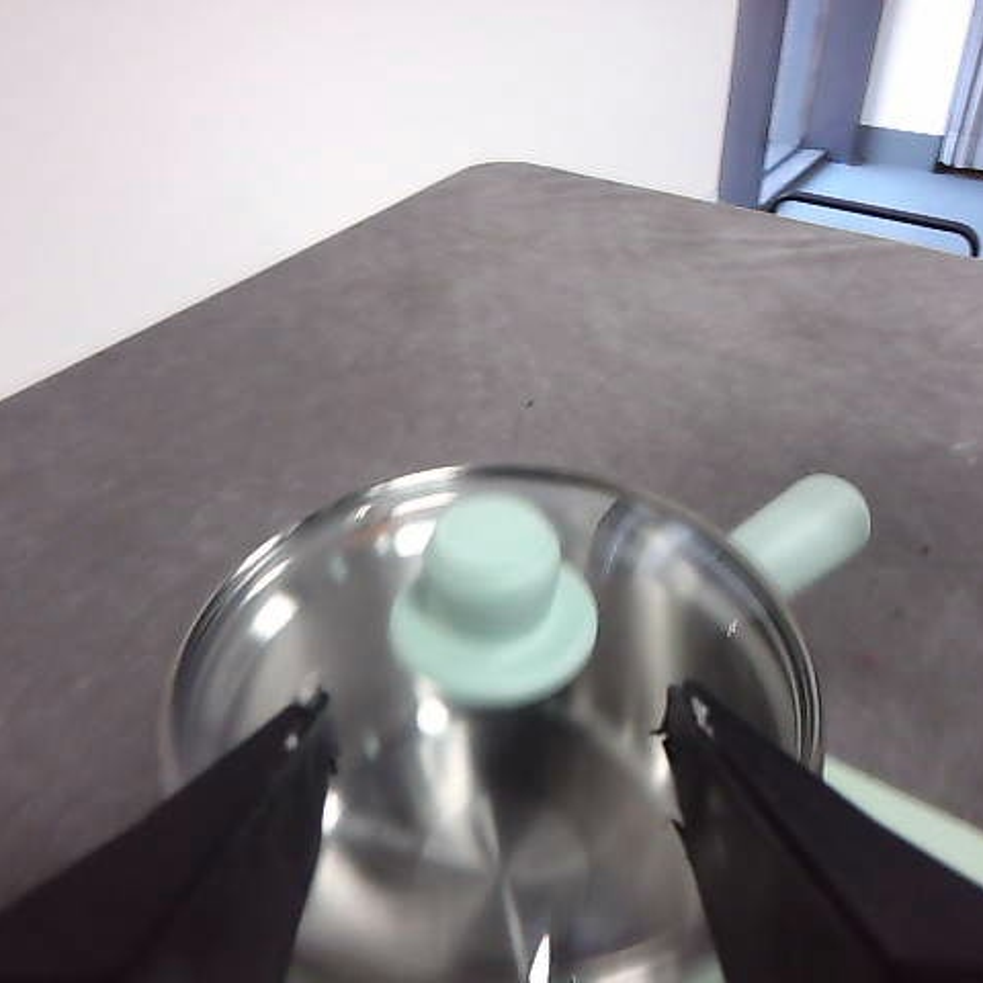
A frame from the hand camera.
Position of the mint-green knob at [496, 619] w.r.t. the fingertips, camera axes x right, y down, z forward, in metres.
Answer: (-0.002, -0.001, 0.085)
Give the lid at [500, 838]'s coordinates in the camera frame, in metres, with axes x right, y down, z forward.
Answer: (0.000, 0.093, 0.251)
